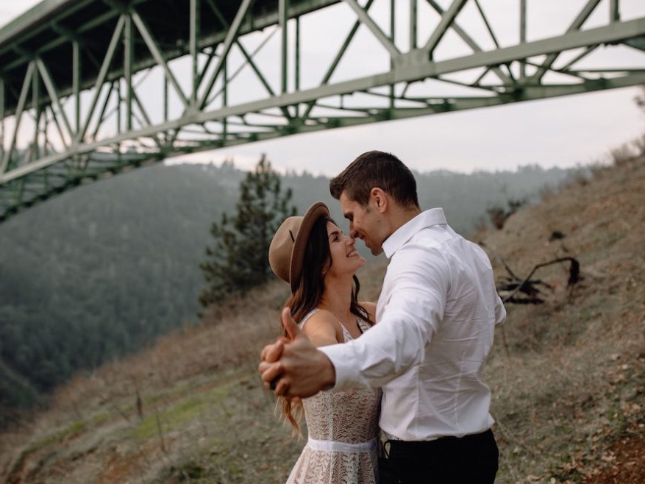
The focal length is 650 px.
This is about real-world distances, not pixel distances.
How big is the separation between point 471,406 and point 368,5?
7.08 metres

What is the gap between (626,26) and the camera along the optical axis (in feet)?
18.0

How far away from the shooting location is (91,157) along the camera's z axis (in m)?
14.7

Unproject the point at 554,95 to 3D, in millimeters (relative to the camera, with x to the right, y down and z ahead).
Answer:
(2421, -1522, 6868)

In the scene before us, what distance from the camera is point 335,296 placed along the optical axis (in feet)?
8.27

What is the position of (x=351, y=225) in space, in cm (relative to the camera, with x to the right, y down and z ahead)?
(10, -6, 217)

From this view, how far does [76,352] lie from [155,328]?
1207 cm

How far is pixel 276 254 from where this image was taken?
8.54 feet

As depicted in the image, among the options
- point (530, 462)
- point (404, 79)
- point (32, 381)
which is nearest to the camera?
point (530, 462)

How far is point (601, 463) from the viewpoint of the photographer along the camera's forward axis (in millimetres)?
4101

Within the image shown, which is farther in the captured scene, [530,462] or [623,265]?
[623,265]

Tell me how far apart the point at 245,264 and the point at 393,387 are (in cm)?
2156

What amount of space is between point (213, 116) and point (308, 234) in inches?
312

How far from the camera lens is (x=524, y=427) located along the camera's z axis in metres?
4.90

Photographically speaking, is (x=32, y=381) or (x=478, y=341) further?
(x=32, y=381)

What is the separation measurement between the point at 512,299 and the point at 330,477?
190 inches

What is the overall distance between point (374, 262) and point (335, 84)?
448 inches

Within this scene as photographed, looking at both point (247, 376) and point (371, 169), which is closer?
point (371, 169)

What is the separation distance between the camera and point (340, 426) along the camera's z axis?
2463 millimetres

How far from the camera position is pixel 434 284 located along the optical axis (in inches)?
70.6

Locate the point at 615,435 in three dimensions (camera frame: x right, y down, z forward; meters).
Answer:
(1.91, 1.26, 4.30)

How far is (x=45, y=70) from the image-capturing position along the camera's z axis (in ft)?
49.3

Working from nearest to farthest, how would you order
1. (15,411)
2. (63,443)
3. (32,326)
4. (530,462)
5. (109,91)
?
(530,462), (63,443), (109,91), (15,411), (32,326)
